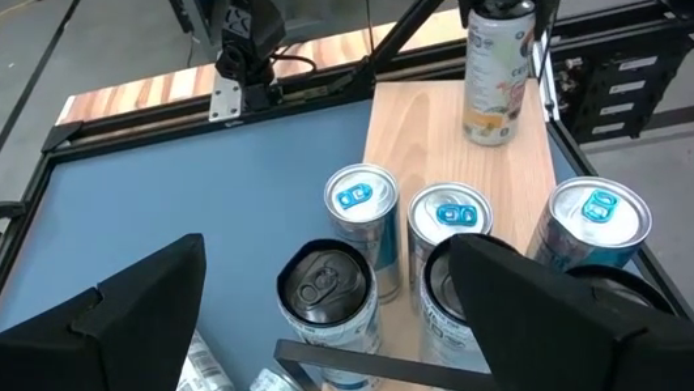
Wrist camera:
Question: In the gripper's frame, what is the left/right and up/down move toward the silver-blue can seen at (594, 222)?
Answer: right: 6.7 in, down: 2.2 in

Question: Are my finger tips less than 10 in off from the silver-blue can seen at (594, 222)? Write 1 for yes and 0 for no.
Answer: 1

